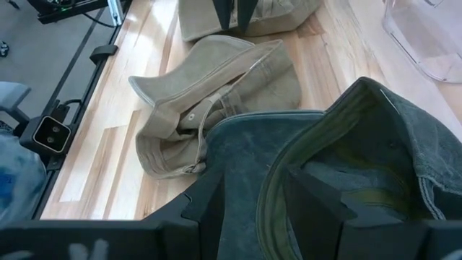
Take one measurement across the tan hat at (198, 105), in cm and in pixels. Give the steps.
True size ≈ 19.8 cm
Endpoints: (135, 139), (288, 58)
Size in pixels = √((288 − 135)² + (139 − 58)²) = 173 px
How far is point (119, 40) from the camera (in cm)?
49.9
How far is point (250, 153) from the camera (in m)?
0.24
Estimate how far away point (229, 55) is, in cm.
32.9
